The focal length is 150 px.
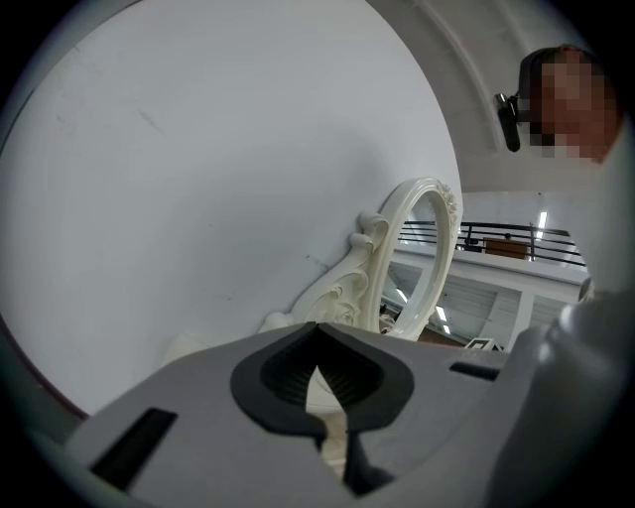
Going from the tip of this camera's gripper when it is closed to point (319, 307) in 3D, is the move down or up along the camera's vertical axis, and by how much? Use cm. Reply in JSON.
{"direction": "down", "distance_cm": 5.0}

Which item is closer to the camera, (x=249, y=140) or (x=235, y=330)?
(x=249, y=140)

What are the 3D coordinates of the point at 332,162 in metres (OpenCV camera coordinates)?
(0.034, -0.191, 0.286)

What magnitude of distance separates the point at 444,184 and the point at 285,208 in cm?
62.1

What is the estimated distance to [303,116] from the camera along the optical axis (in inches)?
9.34

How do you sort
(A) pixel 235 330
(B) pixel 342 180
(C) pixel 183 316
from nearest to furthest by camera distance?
(C) pixel 183 316, (A) pixel 235 330, (B) pixel 342 180

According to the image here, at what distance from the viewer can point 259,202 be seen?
0.764ft

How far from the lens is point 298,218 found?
0.271m

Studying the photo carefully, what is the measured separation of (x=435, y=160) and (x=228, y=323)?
3.164 feet

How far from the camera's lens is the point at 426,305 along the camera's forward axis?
21.81 inches

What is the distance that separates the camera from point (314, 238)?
0.292 meters

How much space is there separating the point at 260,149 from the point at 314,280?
0.874ft

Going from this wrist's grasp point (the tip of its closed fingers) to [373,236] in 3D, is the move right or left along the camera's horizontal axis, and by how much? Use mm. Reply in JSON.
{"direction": "right", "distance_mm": 118}

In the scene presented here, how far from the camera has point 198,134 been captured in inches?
6.42

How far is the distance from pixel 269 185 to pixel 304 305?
22.5cm

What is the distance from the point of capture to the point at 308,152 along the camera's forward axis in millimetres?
257

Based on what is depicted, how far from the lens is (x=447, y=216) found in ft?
1.721

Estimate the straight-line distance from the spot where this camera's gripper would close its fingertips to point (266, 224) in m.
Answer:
0.193

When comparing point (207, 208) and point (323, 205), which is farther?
point (323, 205)

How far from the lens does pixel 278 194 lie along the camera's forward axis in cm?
24.6

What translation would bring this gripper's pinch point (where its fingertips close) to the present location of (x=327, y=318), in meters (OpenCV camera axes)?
(0.014, 0.076, 0.166)

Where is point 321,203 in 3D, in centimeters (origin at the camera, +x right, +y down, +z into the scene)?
(1.0, -9.8, 28.9)

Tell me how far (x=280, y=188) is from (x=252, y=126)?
124 millimetres

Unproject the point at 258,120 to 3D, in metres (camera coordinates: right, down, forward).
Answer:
(-0.103, -0.235, 0.203)

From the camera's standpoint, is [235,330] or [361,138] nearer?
[235,330]

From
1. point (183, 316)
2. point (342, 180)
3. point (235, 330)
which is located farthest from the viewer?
point (342, 180)

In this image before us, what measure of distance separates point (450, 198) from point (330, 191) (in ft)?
1.911
